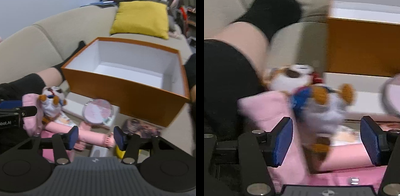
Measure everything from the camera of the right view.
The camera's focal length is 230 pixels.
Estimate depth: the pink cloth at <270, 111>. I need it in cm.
19.6 cm.
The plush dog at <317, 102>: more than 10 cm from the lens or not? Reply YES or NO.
YES.
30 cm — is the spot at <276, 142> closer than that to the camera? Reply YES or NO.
YES.
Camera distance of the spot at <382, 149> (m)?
0.101 m.
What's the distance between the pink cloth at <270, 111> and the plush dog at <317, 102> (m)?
0.043 m.
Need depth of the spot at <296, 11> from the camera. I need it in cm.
44.5 cm.
